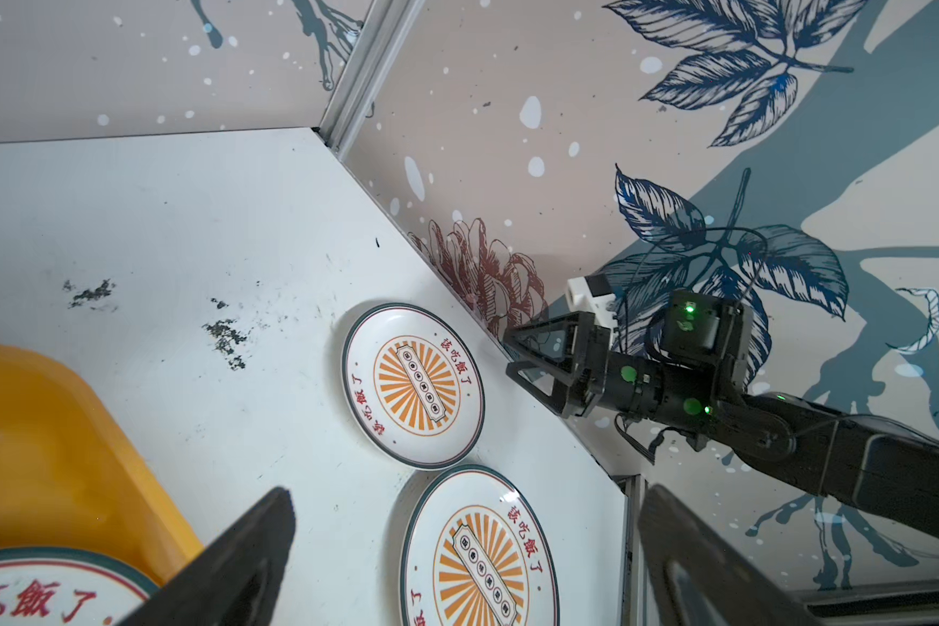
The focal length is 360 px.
the top plate at pixel (415, 394) approach depth from fingertips: 251 millimeters
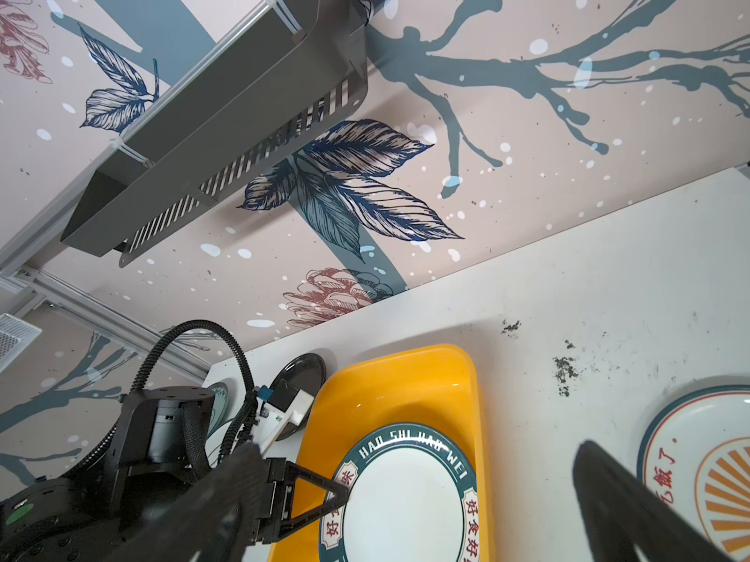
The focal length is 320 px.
the orange sunburst approach depth from fingertips: 89 millimeters
